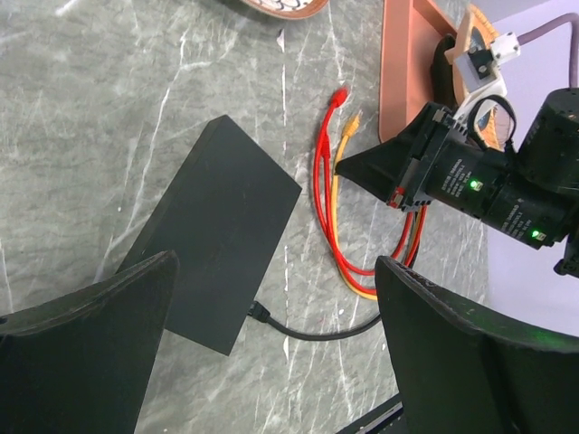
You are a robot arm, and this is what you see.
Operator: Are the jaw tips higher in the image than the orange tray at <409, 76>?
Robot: no
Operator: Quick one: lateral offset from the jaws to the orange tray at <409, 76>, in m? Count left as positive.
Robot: -0.158
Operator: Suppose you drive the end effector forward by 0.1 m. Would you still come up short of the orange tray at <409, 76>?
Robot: yes
